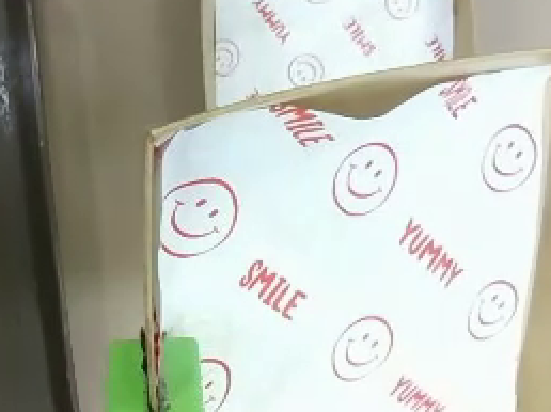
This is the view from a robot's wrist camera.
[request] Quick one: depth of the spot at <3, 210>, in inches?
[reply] 14.9
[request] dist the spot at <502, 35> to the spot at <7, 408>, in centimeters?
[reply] 34.0
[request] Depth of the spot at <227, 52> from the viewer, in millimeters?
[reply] 374
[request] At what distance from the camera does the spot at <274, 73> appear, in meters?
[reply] 0.380
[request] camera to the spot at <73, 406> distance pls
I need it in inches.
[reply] 16.3
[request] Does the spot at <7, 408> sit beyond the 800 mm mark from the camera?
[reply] No
